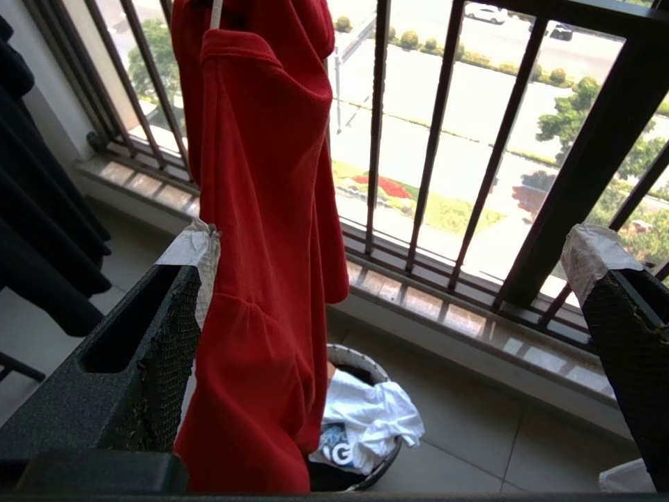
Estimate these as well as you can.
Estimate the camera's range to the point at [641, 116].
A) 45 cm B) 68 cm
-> B) 68 cm
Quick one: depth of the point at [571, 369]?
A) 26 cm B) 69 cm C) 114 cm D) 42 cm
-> C) 114 cm
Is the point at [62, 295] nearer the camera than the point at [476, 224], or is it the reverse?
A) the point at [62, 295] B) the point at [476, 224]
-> A) the point at [62, 295]
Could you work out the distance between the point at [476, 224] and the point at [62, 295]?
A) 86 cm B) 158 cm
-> A) 86 cm
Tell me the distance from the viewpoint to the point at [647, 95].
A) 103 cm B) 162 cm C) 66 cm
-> C) 66 cm
